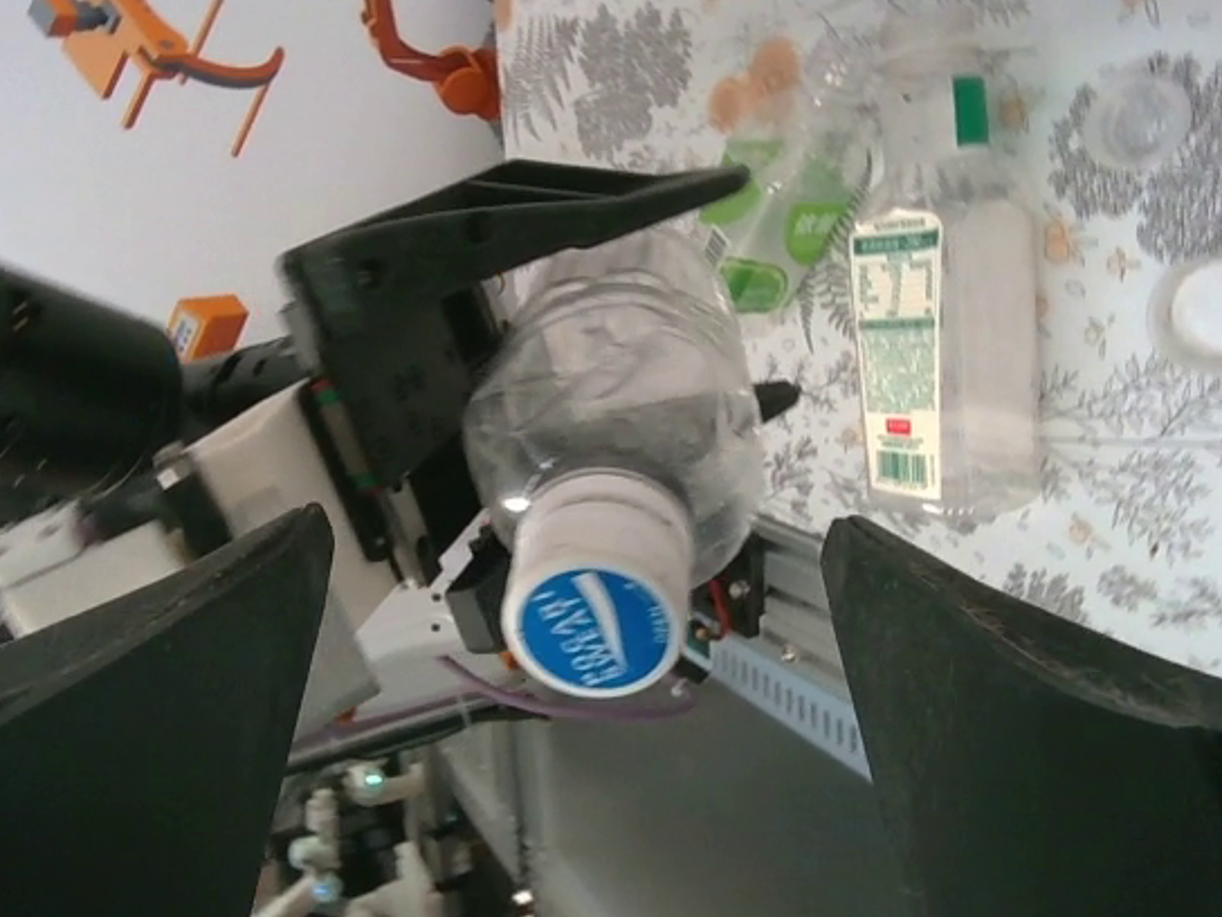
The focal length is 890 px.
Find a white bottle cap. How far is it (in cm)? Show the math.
Position in the image: (596, 596)
Edges: (580, 696), (621, 473)
Size in pixels = √((621 − 580)² + (696 − 473)²) = 227 px
True size ≈ 3.8 cm
Distance = focal length × true size ÷ size in pixels = 890 × 3.8 ÷ 227 = 14.9 cm
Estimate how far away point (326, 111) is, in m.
0.79
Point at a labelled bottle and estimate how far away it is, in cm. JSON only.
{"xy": [942, 243], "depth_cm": 34.2}
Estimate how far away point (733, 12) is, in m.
0.51
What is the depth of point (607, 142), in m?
0.65
